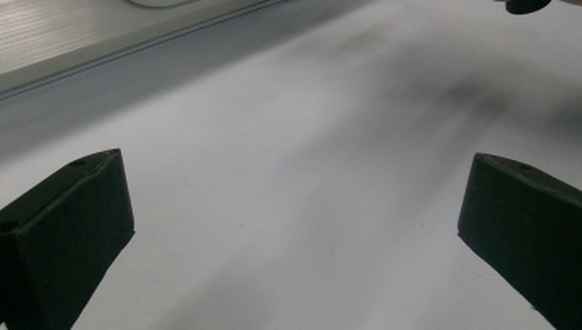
The spot at column 96, row 75 and the spot at column 490, row 308: distance (millimetres)?
Answer:
Roughly 239 mm.
Pick the nearer of the spot at column 453, row 164 and the spot at column 288, row 327.
Answer:
The spot at column 288, row 327.
How far into the scene is the spot at column 91, row 63, counting from the camera (millimetres)?
Answer:
Roughly 204 mm.
camera distance: the spot at column 50, row 38 less than the spot at column 490, row 308? Reply YES or NO.
Answer:
NO.
Which object has the greater depth, the spot at column 96, row 75 or the spot at column 233, row 173?
Answer:
The spot at column 96, row 75.
What is the true 3D distance from the spot at column 233, row 173 to the spot at column 453, row 164 (millimetres)?
Answer:
Roughly 128 mm.
